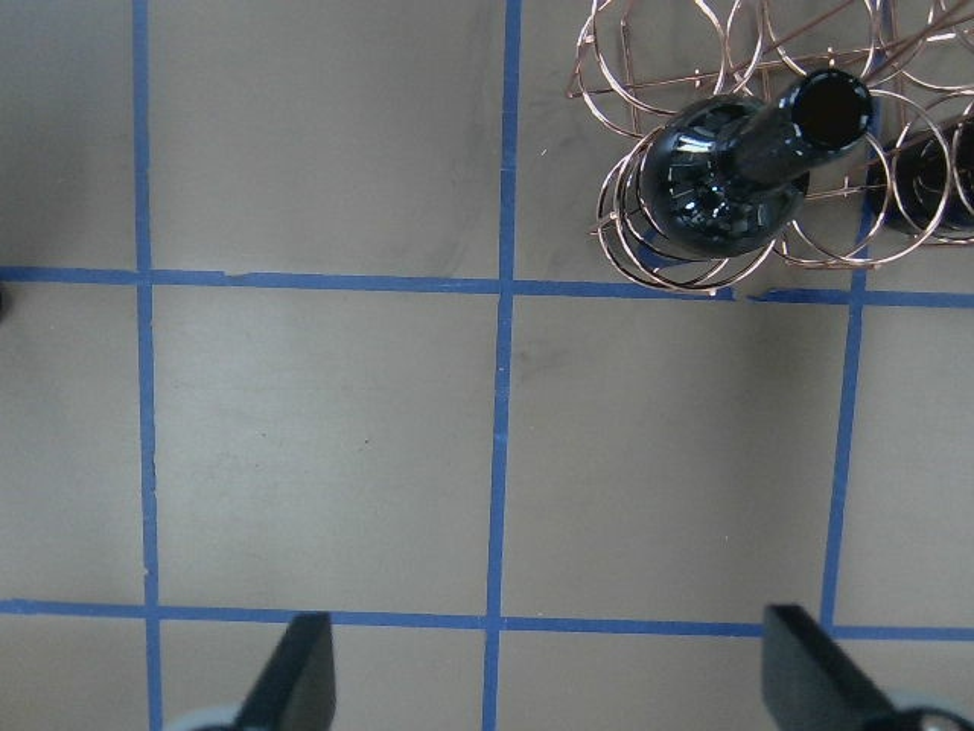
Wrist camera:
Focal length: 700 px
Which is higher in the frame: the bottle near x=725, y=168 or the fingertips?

the bottle near x=725, y=168

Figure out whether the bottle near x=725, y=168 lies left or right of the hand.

right

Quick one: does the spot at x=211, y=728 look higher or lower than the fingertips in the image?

lower

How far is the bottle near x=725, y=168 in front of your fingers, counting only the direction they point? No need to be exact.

approximately 0.14 m

